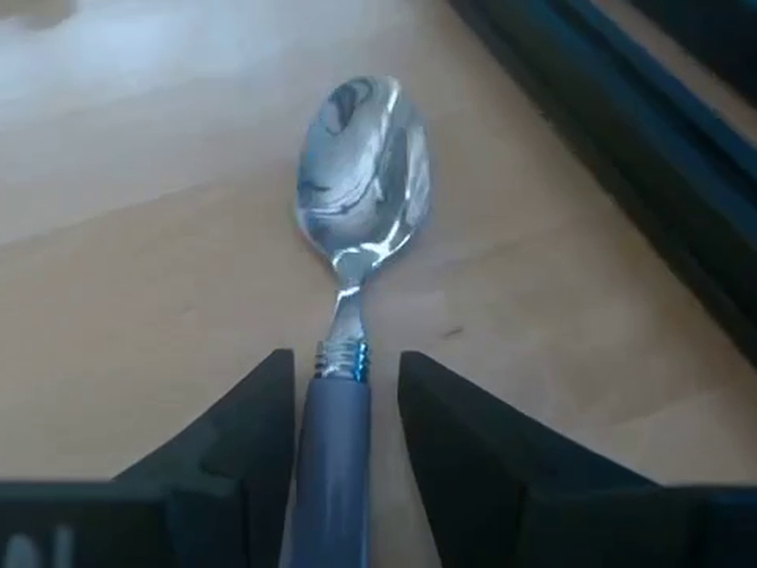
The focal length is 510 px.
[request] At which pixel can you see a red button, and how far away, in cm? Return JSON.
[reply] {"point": null, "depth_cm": null}
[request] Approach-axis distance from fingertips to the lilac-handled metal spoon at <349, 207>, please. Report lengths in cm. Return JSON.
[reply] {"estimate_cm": 2.0}
